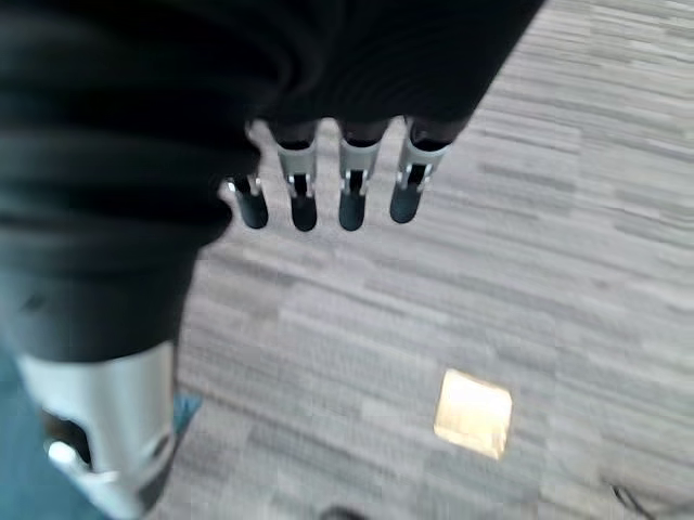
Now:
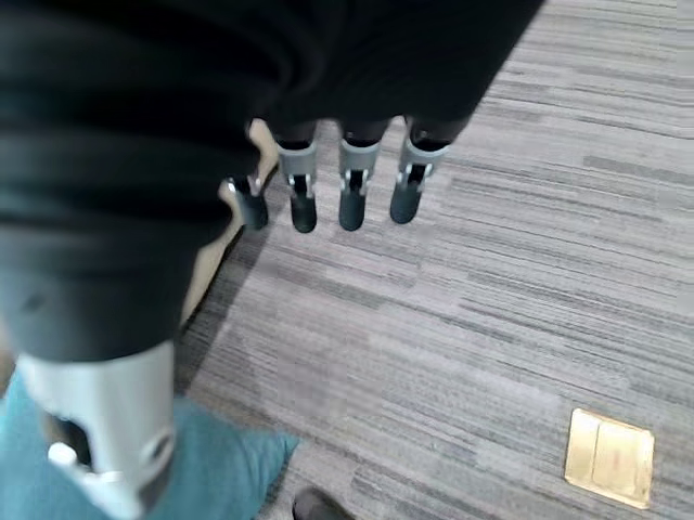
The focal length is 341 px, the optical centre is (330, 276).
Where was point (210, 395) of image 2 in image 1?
hidden
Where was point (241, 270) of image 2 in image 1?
hidden
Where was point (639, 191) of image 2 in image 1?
[522, 195]
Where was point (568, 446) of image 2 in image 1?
[439, 403]
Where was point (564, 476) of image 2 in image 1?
[433, 428]
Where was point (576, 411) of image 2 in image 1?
[449, 373]
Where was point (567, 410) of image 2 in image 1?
[442, 373]
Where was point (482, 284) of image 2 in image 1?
[383, 267]
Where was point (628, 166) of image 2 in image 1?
[516, 174]
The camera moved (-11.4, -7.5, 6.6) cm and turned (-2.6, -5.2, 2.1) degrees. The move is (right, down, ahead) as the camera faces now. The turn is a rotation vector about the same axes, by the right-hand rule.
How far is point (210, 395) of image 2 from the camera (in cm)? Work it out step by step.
Same point in image 1: hidden, so can't triangulate
Depth by eye ≈ 66.7 cm
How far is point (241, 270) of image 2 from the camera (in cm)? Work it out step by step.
Same point in image 1: hidden, so can't triangulate
Depth by eye ≈ 79.0 cm
